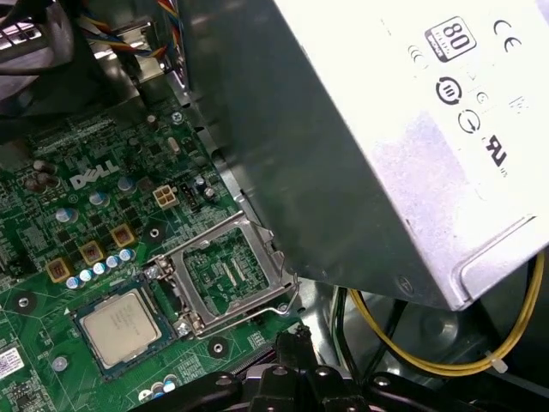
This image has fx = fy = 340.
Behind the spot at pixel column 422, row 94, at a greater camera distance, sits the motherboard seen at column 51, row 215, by 113 mm.
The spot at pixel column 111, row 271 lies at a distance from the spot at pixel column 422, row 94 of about 179 mm.
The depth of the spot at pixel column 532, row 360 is 210 mm.
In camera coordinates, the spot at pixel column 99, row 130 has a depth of 199 mm.
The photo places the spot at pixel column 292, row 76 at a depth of 81 mm.
